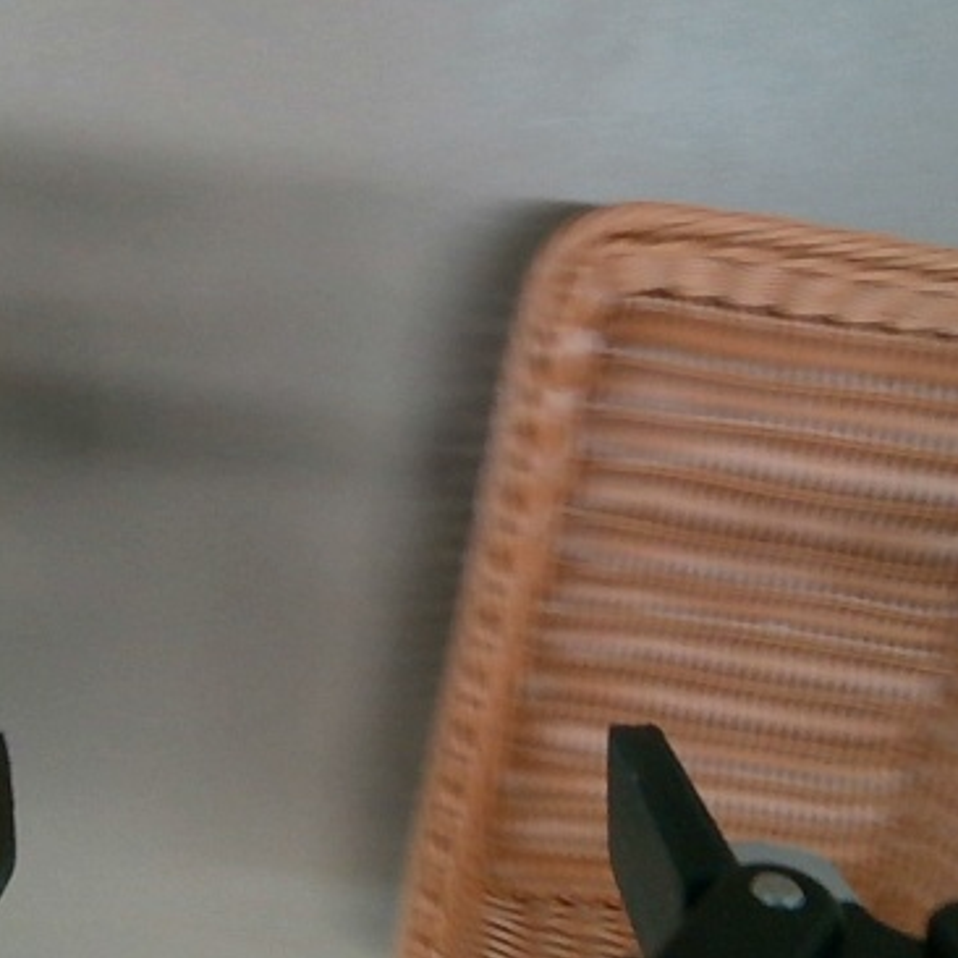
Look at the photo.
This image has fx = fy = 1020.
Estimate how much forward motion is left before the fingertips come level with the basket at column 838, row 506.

roughly 8.9 inches

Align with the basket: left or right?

right

